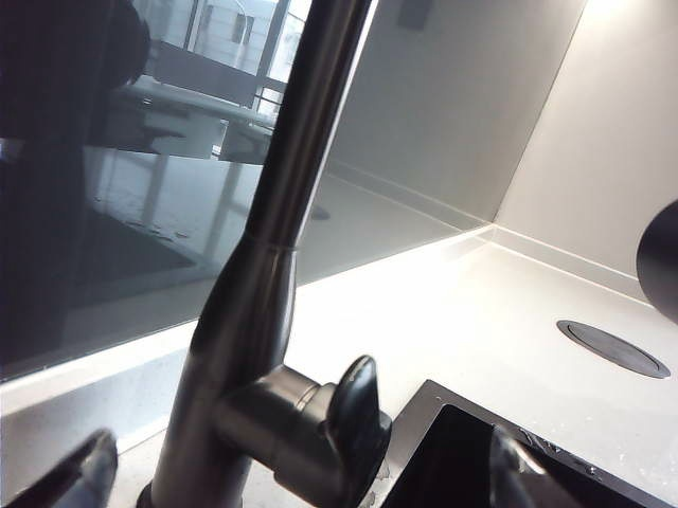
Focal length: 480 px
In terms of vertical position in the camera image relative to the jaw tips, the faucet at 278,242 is further up.
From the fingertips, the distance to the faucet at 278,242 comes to 10.9cm.
